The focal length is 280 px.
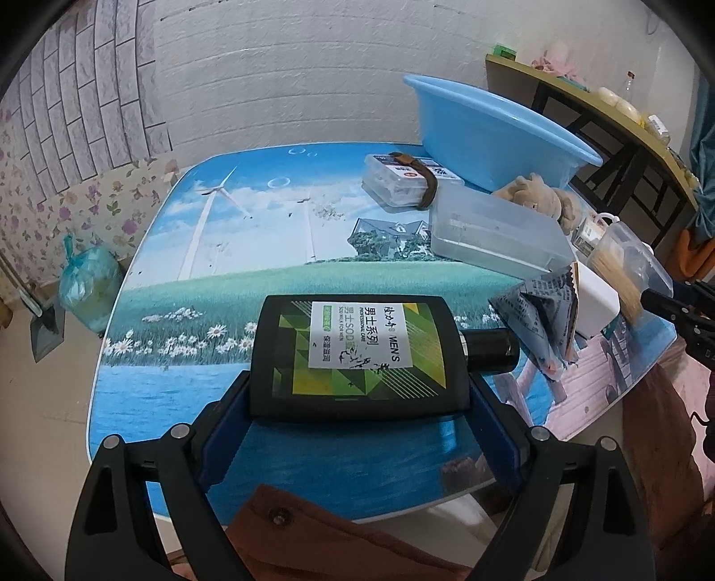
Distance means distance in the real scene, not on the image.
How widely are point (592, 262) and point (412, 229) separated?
0.195m

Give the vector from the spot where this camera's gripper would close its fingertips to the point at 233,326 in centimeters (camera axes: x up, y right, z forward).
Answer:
(2.0, -6.8, 0.7)

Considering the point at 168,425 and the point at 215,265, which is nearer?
the point at 168,425

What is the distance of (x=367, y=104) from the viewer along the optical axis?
24.02 inches

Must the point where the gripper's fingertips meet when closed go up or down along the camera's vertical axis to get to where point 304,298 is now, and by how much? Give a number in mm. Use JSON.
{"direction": "up", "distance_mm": 35}

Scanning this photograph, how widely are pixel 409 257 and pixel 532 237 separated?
9.0 cm

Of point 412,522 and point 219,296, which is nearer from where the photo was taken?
point 412,522

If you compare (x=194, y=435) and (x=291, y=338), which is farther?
(x=291, y=338)

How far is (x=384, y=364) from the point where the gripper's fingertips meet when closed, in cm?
2.9

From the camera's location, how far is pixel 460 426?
113mm

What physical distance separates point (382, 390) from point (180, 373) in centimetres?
10.3

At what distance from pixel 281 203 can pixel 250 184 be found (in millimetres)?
52

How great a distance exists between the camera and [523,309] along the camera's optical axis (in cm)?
13.1

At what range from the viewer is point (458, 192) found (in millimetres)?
183

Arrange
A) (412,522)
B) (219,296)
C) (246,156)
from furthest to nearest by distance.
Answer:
(246,156) → (219,296) → (412,522)

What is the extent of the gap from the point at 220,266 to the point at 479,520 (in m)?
0.207

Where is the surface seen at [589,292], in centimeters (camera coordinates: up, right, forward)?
(0.4, 14.4, 12.8)

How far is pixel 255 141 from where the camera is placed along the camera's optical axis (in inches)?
24.37

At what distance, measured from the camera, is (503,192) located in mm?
207

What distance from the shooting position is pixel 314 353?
4.17 inches

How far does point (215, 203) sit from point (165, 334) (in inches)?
5.25

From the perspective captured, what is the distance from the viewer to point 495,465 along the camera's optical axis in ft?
0.229

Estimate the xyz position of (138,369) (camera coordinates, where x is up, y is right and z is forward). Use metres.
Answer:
(-0.040, -0.124, 0.113)

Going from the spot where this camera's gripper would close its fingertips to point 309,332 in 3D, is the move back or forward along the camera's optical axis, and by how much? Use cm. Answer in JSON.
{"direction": "back", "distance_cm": 1.9}

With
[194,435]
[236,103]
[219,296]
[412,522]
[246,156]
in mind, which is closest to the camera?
[194,435]

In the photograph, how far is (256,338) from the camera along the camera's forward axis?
0.106 meters

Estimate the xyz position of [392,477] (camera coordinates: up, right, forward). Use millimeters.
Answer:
(-75, 14, 98)
